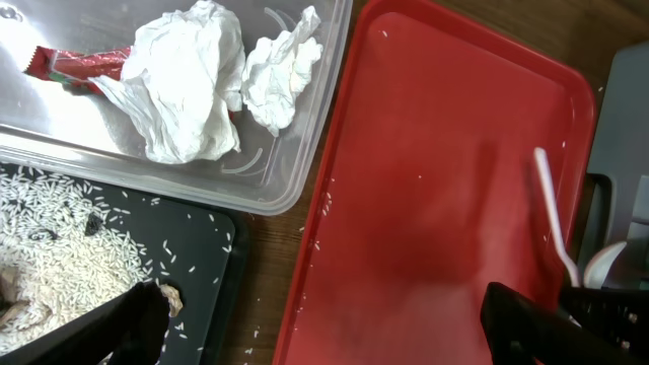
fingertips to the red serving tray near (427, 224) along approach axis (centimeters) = 20.8
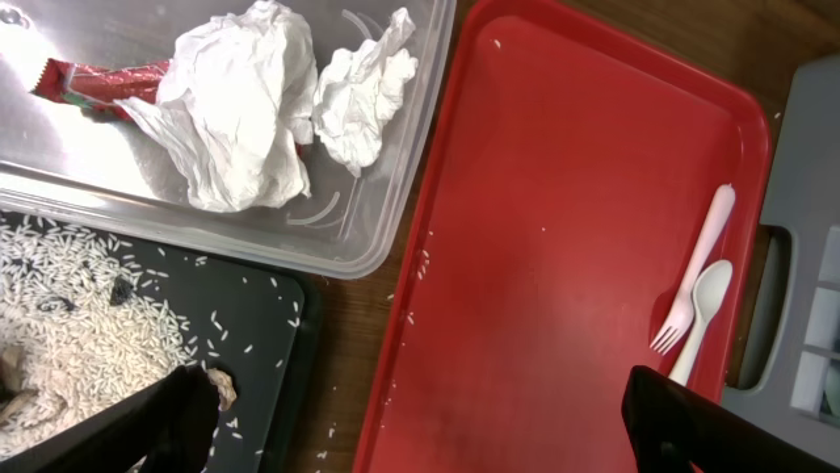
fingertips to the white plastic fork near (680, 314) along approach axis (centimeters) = 21.7
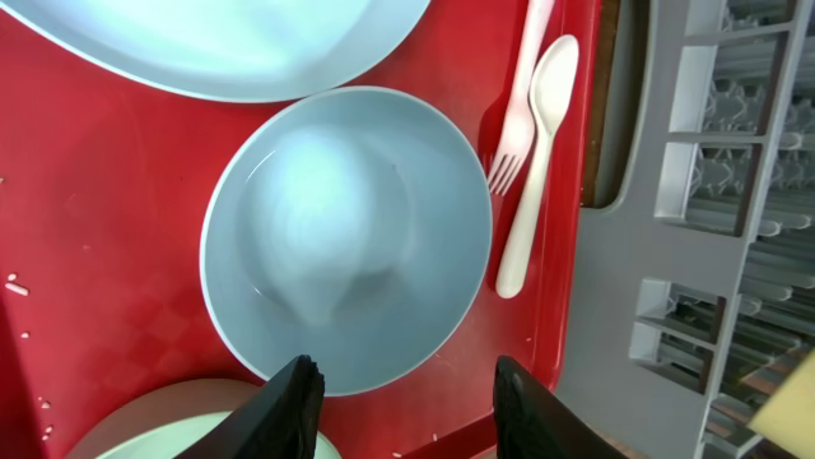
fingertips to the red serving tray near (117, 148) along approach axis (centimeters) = 7.5
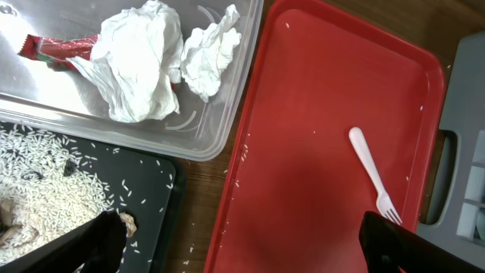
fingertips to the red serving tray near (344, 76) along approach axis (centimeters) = 27.0
